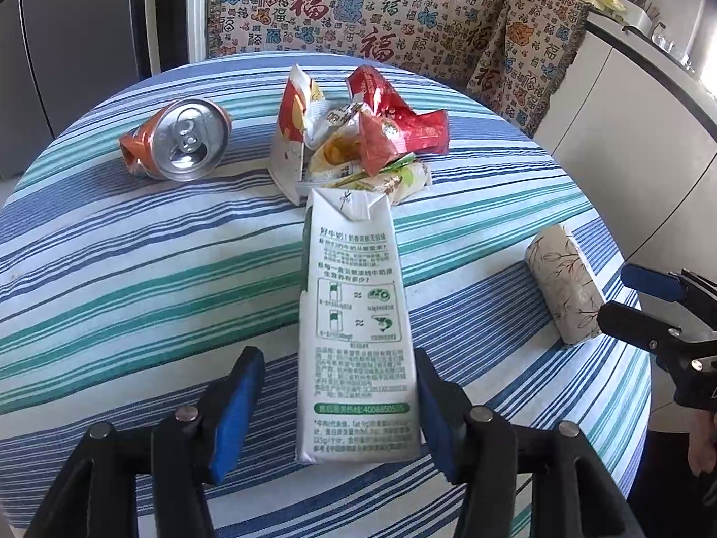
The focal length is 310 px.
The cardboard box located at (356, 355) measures 38 millimeters across.
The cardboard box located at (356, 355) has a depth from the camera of 100 millimeters.
